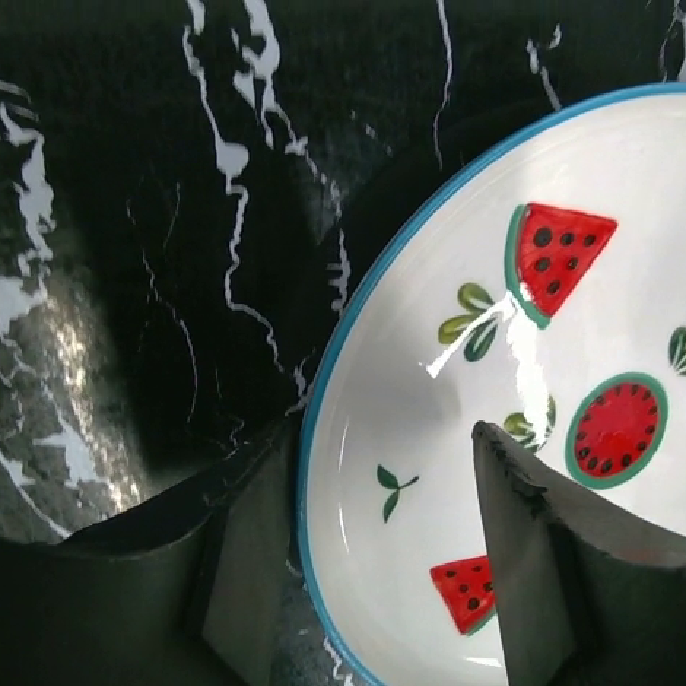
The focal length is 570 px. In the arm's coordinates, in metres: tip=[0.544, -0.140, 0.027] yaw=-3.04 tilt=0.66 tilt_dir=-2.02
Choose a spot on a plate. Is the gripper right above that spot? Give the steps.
Plate: pixel (631, 291)
Where the gripper would land: (384, 422)
Gap right in the image ≈ 0.076 m
Gap up in the image ≈ 0.032 m
Image right, in the arm's axes = (cos(yaw), sin(yaw)) = (cos(-3.04), sin(-3.04)) = (-0.995, -0.101)
Image up, in the arm's axes = (-sin(yaw), cos(yaw)) = (0.101, -0.995)
Move = gap right × image right + gap up × image up = 0.076 × (-0.995, -0.101) + 0.032 × (0.101, -0.995) = (-0.072, -0.040) m
New position = tip + move = (0.544, -0.140) + (-0.072, -0.040) = (0.472, -0.180) m
Length of the move = √((-0.072)² + (-0.040)²) = 0.082 m
Lined up (within 0.02 m)? 0.082 ≥ 0.02, so no
